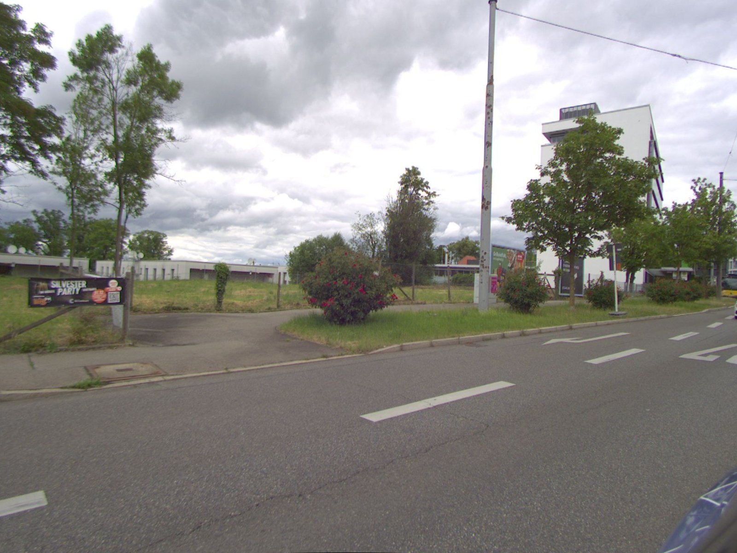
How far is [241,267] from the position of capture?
57623 mm

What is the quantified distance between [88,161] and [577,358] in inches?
1351

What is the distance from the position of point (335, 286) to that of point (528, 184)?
12196 mm

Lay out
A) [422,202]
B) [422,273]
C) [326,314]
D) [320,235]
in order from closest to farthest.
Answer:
[326,314] < [320,235] < [422,273] < [422,202]

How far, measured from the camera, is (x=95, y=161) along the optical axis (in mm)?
31987

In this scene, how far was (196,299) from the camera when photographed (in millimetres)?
16642

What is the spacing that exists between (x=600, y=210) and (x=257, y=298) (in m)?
14.9

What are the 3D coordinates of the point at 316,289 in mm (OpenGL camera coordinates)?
(-1326, -316, -11540)

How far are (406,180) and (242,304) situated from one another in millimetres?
43850

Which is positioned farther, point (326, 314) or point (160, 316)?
point (160, 316)

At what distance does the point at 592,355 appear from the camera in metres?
9.72

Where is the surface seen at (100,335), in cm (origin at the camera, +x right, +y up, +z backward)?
(-495, -105, -822)

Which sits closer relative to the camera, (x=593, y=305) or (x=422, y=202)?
(x=593, y=305)

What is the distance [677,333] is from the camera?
14285 mm

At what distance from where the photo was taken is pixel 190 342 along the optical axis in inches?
373

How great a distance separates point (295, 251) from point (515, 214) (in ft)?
101

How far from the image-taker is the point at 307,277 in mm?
11683

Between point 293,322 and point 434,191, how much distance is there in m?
52.2

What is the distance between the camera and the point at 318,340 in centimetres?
1004

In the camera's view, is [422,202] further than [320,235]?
Yes

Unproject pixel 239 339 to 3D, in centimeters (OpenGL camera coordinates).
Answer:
(-288, -134, -1005)

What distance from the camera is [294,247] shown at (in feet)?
164

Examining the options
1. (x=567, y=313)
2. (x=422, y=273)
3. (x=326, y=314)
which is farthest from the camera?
(x=422, y=273)
